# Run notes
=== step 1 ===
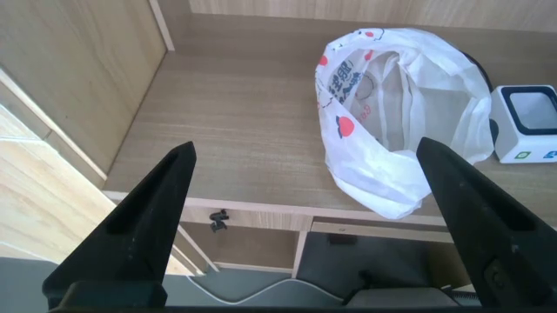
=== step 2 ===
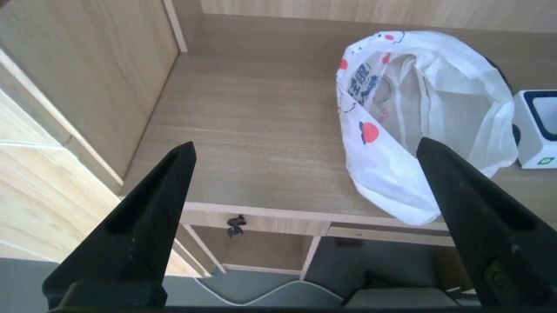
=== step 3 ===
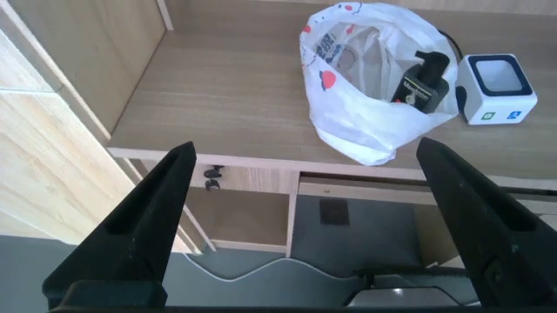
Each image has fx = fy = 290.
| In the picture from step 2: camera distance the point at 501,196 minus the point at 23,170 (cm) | -28.0 |
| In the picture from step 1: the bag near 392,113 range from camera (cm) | 49.9 |
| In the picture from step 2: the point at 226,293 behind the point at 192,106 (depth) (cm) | 50.3 |
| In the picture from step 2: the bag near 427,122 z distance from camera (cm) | 48.6 |
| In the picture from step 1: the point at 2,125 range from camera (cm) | 30.4 |
